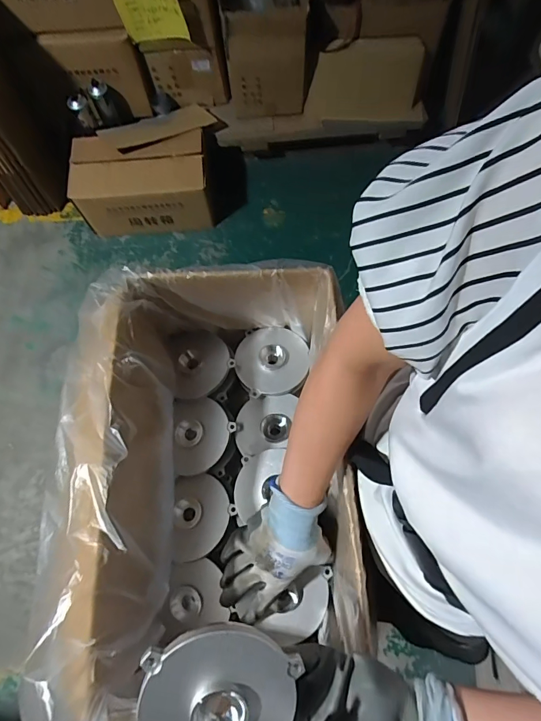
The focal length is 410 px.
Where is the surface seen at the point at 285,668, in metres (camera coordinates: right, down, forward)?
(0.011, 0.229, 0.305)

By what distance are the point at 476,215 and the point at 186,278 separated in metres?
0.359

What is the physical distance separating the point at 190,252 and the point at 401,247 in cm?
135.6

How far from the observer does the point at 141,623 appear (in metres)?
0.381

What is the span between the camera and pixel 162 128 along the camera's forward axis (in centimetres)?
141.2

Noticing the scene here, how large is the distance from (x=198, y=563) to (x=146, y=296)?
0.343m

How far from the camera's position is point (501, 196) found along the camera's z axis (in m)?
0.185

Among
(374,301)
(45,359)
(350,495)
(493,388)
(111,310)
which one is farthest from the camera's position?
(45,359)

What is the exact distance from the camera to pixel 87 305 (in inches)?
18.60

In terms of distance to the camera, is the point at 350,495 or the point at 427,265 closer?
the point at 427,265

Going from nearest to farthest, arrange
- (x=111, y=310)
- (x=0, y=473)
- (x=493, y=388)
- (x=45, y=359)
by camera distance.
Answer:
(x=493, y=388), (x=111, y=310), (x=0, y=473), (x=45, y=359)

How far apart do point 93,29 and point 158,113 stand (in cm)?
30.7

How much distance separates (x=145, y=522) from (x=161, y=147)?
4.162 feet

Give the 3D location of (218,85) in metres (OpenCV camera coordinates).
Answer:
(-0.187, -0.984, 1.468)

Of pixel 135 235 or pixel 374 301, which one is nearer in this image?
pixel 374 301

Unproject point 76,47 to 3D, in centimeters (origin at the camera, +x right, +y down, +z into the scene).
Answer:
(-62.2, -100.4, 131.5)

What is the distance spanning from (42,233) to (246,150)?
82.7 cm

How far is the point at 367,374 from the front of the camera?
13.33 inches

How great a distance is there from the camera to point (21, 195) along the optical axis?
1.488 m

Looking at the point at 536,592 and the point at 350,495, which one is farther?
the point at 350,495

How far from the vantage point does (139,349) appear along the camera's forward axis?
0.496 meters

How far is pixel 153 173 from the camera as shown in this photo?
1358 millimetres

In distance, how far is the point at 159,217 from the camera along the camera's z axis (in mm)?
1453
